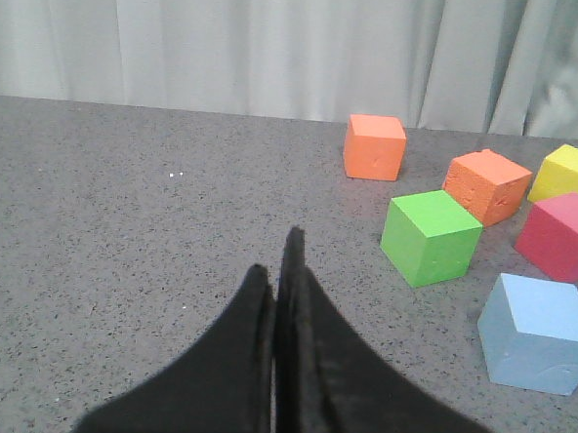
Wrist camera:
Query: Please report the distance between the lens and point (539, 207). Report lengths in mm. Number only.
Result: 469
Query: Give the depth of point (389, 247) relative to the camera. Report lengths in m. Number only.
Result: 0.476
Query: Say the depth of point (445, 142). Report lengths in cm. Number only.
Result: 70.0
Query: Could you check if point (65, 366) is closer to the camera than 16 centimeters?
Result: Nope.
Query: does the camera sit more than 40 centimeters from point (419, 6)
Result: Yep.
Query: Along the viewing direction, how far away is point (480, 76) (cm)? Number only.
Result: 67.6
